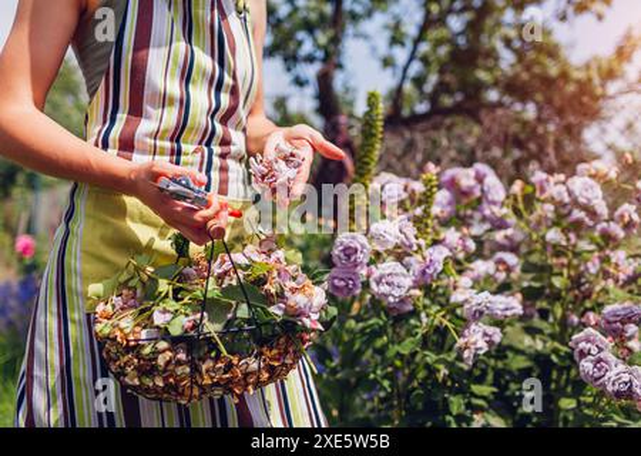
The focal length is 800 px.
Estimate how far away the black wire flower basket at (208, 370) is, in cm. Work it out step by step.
Edges: (104, 359), (303, 354)
True size ≈ 26.2 cm
Apparent size = √((303 − 104)² + (359 − 354)²) = 199 px
Distance from the camera = focal length × true size ÷ apparent size = 800 × 26.2 ÷ 199 = 105.3 cm
